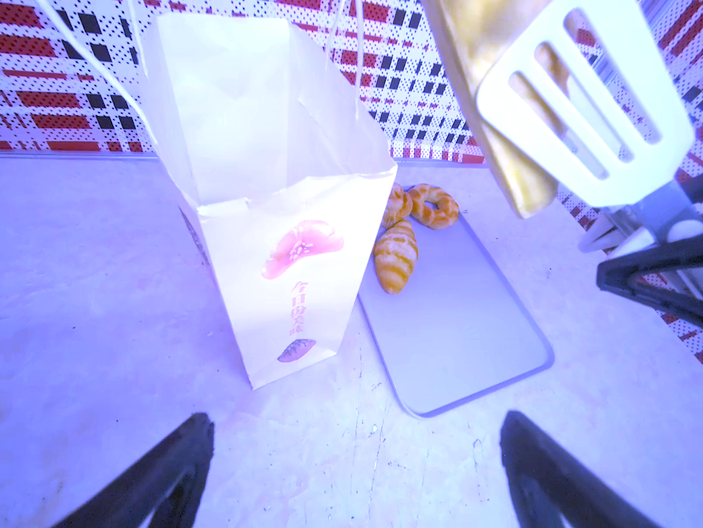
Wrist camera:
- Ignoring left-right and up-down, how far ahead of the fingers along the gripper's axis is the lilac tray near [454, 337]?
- 275 mm.
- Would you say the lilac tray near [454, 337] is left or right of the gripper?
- Right.
